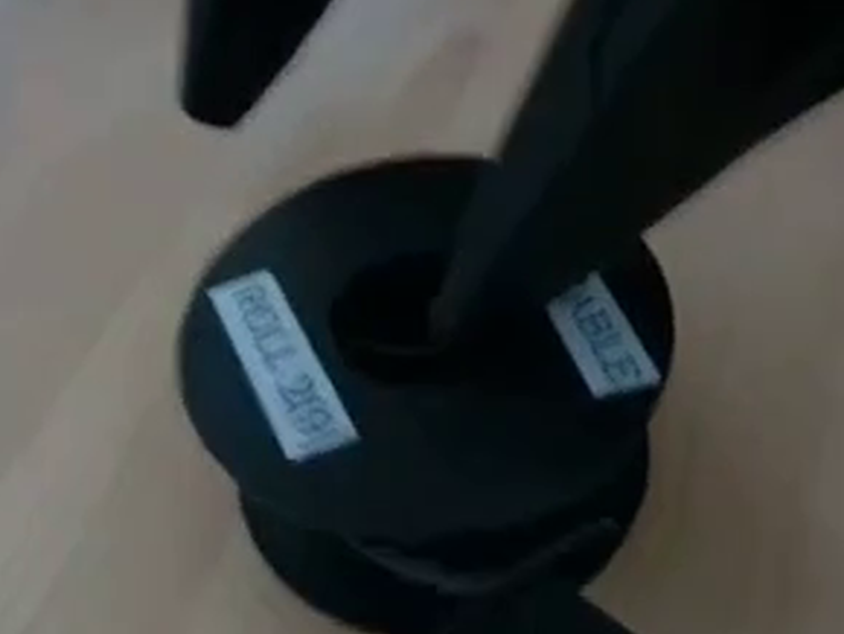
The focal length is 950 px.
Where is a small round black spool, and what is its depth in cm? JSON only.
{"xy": [490, 460], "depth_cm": 11.9}
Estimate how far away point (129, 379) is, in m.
0.175
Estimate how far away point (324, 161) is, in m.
0.205
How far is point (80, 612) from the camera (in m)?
0.150
